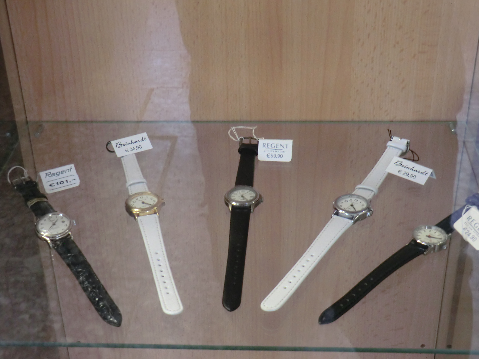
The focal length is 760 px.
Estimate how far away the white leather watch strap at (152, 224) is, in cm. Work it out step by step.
Edges: (128, 155), (175, 314)
Physical size ≈ 12.2 cm
Size in pixels = √((175 - 128)² + (314 - 155)²) = 166 px
Depth = focal length · physical size / size in pixels = 760 · 12.2 / 166 = 55.9 cm
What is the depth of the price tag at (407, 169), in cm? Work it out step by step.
Edges: (390, 162), (435, 178)
Physical size ≈ 3.8 cm
Size in pixels = √((435 - 390)² + (178 - 162)²) = 48 px
Depth = focal length · physical size / size in pixels = 760 · 3.8 / 48 = 60.2 cm
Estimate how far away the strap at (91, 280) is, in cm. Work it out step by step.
Edges: (60, 238), (118, 326)
Physical size ≈ 6.5 cm
Size in pixels = √((118 - 60)² + (326 - 238)²) = 105 px
Depth = focal length · physical size / size in pixels = 760 · 6.5 / 105 = 47.0 cm
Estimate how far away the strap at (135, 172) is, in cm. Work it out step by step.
Edges: (129, 154), (138, 192)
Physical size ≈ 3.0 cm
Size in pixels = √((138 - 129)² + (192 - 154)²) = 39 px
Depth = focal length · physical size / size in pixels = 760 · 3.0 / 39 = 58.5 cm
